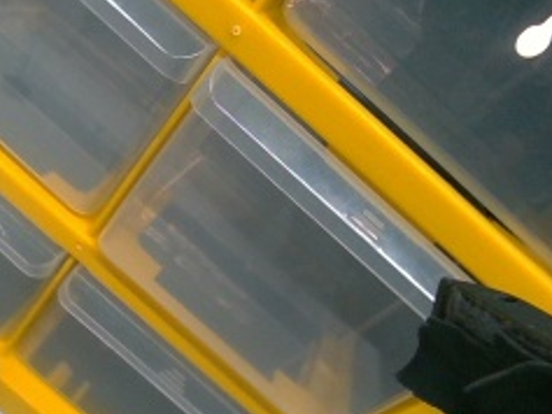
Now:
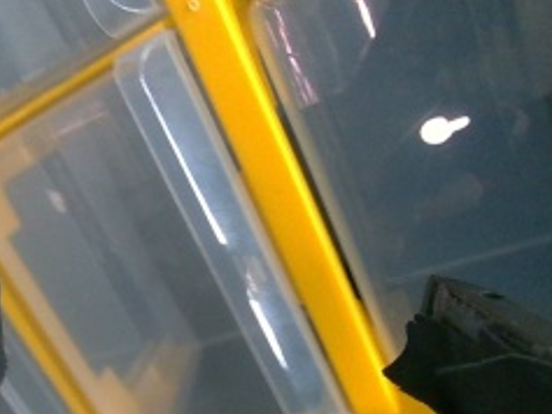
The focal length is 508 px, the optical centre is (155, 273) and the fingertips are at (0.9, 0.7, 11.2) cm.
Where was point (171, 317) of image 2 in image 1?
[322, 317]
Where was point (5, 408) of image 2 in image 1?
out of view
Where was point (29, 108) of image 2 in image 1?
[137, 171]
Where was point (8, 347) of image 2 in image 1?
[183, 374]
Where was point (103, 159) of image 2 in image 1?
[213, 198]
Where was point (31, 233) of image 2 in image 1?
[173, 271]
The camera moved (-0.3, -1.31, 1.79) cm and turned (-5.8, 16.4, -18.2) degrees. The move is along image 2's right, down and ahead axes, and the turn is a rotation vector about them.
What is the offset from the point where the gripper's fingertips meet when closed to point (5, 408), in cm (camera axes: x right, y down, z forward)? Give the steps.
Same point in image 1: out of view, so can't triangulate
Depth by eye ≈ 20.6 cm
Right of the camera = (x - centre x) · depth / focal length = (5 - 155) · 20.6 / 508 = -6.1 cm
Down from the camera = (y - centre y) · depth / focal length = (408 - 273) · 20.6 / 508 = 5.5 cm
Offset = (right, down, depth) - fingertips = (-6.1, 5.5, 20.6) - (0.9, 0.7, 11.2) = (-7.0, 4.8, 9.4) cm
Would the fingertips close on that exact spot? no
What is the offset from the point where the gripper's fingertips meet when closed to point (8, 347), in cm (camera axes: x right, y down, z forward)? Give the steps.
Same point in image 1: (183, 374)
Lens distortion: small
Without the rotation = (183, 374) rotated by (5.8, -16.4, 18.2) degrees = (13, 305)
Parallax in y = 305 - 347 = -42 px
Pixels from centre = 305 - 273 = 32 px
Depth = (focal length · move down - pixels from centre · move ahead) / parallax = (508 · (-1.31) - 32 · 1.79) / (-42) = (-665.48 - 57.28) / (-42) = -722.76 / (-42) = 17.2 cm
Right of the camera = (x - centre x) · depth / focal length = (8 - 155) · 17.2 / 508 = -5.0 cm
Down from the camera = (y - centre y) · depth / focal length = (347 - 273) · 17.2 / 508 = 2.5 cm
Offset = (right, down, depth) - fingertips = (-5.0, 2.5, 17.2) - (0.9, 0.7, 11.2) = (-5.9, 1.8, 6.0) cm
Would the fingertips close on that exact spot? no
